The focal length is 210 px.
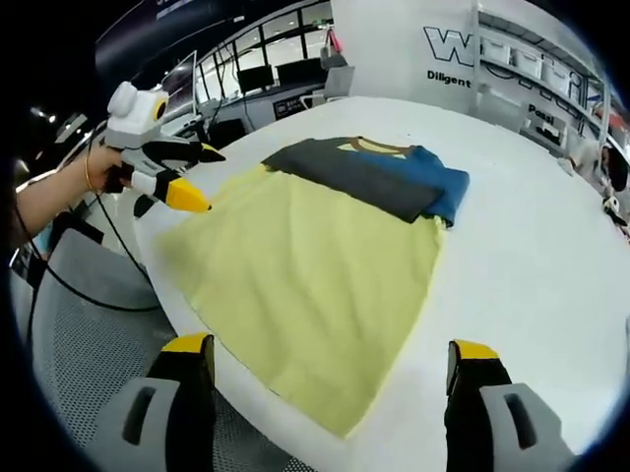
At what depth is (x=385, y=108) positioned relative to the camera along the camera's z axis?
2.182 ft

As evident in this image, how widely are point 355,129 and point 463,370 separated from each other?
0.552 metres

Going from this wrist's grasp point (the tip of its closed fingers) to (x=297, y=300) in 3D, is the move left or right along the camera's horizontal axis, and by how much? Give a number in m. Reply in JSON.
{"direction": "left", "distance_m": 0.037}

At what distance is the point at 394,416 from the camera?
0.352ft

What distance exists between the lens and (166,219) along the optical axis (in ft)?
1.035

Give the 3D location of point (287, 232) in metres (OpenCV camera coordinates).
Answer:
(-0.045, -0.016, 0.240)

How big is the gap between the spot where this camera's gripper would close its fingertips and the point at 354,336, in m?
0.032

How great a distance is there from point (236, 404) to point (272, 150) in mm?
478

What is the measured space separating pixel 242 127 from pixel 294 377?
2628 mm

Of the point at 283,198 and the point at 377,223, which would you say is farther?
the point at 283,198

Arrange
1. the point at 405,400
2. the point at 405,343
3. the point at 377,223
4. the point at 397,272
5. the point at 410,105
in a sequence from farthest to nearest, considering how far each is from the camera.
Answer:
the point at 410,105
the point at 377,223
the point at 397,272
the point at 405,343
the point at 405,400

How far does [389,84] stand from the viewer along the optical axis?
191.3cm

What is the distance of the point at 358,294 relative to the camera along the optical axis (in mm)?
179

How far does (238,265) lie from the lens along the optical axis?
21.7 centimetres

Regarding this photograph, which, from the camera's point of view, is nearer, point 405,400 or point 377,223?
point 405,400

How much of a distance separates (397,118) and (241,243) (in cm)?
61.5

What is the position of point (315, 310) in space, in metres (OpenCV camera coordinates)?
(-0.010, 0.055, 0.173)

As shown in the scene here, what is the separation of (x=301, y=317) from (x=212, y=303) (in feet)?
0.327

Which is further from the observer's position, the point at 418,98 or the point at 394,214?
the point at 418,98

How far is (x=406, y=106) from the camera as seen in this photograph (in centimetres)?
69.9

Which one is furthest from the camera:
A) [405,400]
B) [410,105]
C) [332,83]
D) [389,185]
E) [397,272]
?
[332,83]

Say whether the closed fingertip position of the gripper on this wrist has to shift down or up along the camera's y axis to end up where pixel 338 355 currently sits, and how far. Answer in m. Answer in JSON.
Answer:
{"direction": "down", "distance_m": 0.029}

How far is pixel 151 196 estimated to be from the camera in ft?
0.481

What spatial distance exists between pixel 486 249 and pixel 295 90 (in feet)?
7.879

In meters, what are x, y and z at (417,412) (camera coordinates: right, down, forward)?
(0.067, 0.123, 0.106)

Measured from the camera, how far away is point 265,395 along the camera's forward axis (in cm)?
12.7

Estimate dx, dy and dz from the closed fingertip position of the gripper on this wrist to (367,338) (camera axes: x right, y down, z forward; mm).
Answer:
(21, 18, 23)
